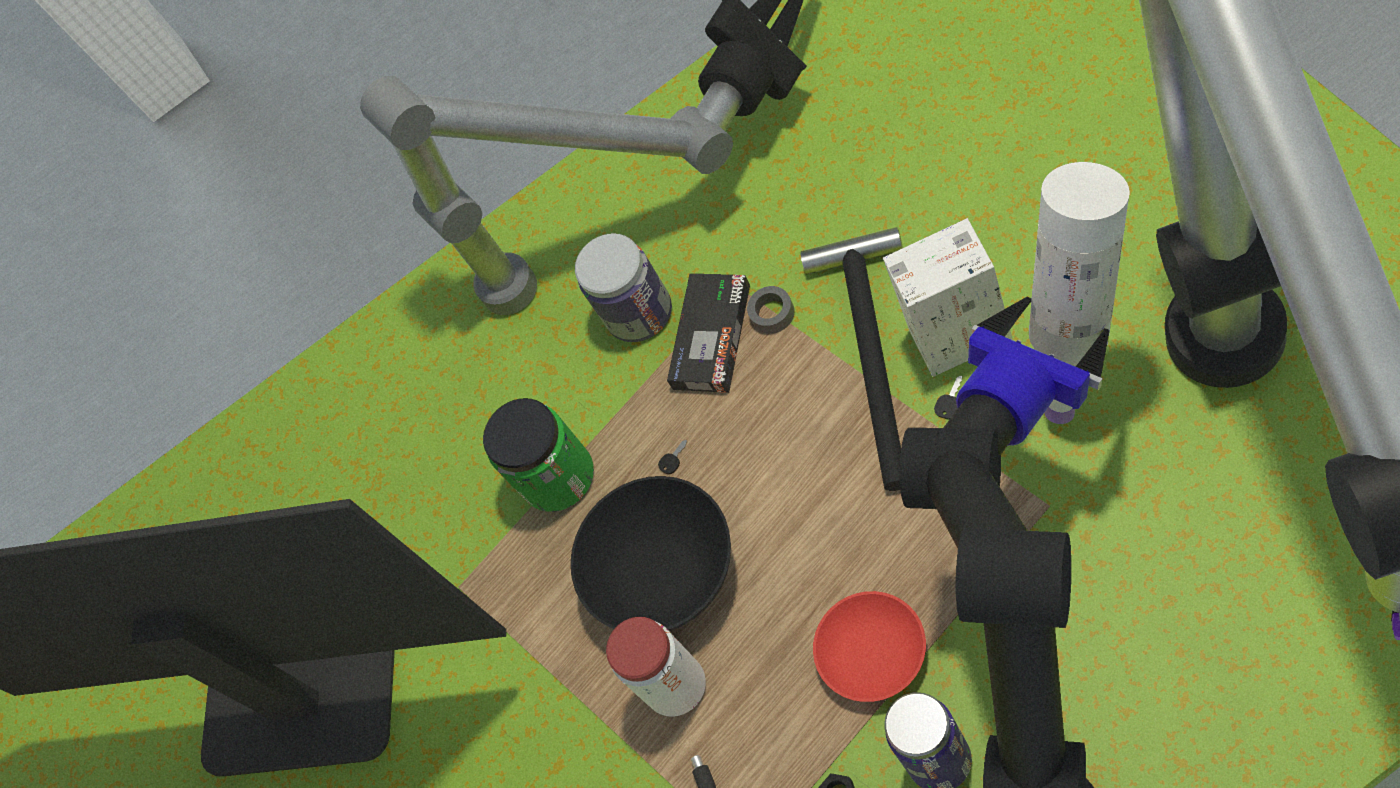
what is distance of the key at (671,460) to the camera
(in feet) Looks like 6.1 ft.
If you stretched a string from the jar at (927,741) straight to the box at (709,332), how long would it be (feet)? Roughly 1.8 ft.
Check whether the jar at (927,741) lies at a greater depth than the bowl at (651,553). Answer yes or no. No
How far are the bowl at (651,553) and the key at (671,460) from each other (feet)? Around 0.4 ft.
Which one is deeper in the image, the box at (709,332) or pixel (996,705)? The box at (709,332) is the more distant one.
Which has the lower depth value, pixel (1284,0) or pixel (458,464)? The nearer one is pixel (458,464).
how far away is pixel (847,301) from the camera in this shot
(in feet) Roughly 6.2 ft.
What's the as-the-crow-flies distance from pixel (1249,336) to pixel (148,513) (feet)? 4.1 ft or so.
